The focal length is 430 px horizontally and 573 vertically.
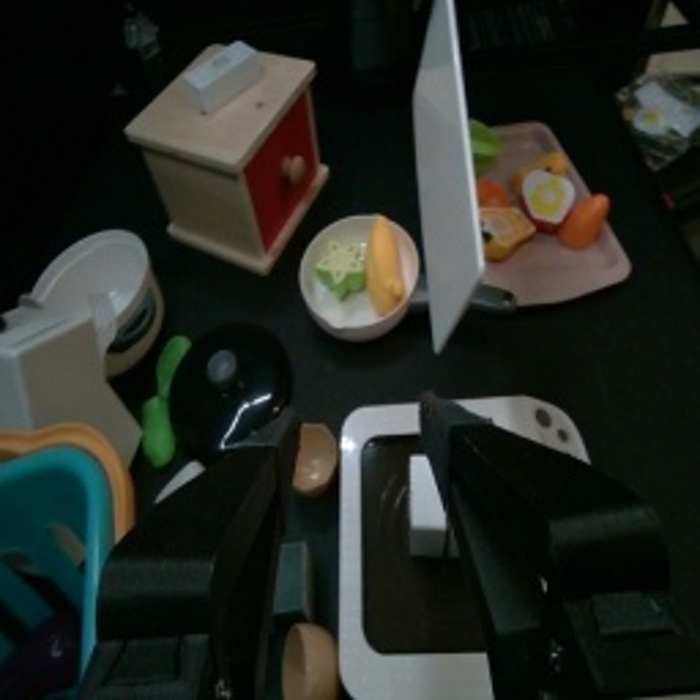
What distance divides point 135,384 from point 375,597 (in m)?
0.295

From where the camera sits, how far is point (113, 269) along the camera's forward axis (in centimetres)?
46.4

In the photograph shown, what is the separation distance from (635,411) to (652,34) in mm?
500

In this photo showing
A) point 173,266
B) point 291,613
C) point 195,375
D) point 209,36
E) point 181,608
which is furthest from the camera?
point 209,36

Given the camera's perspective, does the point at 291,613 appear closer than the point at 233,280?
Yes

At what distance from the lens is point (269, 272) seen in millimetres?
488

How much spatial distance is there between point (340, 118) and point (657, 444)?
48.9 cm

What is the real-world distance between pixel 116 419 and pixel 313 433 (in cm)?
16.7

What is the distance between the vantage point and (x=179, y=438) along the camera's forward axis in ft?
1.249

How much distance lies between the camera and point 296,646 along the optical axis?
27.2cm

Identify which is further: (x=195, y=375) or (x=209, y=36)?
(x=209, y=36)

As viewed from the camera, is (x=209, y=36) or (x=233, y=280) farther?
(x=209, y=36)

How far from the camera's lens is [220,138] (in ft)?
1.380

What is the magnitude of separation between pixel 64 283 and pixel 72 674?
0.953 feet

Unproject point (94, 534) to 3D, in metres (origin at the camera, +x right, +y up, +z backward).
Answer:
(-0.127, -0.068, -0.211)

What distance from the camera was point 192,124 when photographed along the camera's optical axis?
0.439 metres

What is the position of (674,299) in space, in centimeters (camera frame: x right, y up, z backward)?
(30.8, 3.9, -40.5)

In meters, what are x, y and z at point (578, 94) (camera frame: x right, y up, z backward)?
(0.310, 0.265, -0.578)

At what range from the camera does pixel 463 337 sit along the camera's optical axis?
0.412m

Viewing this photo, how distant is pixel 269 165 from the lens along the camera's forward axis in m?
0.451

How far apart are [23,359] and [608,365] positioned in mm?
456

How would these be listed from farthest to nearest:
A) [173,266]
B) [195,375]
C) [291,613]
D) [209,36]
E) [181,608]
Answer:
[209,36]
[173,266]
[195,375]
[291,613]
[181,608]

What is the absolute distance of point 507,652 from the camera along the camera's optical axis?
3.89 inches
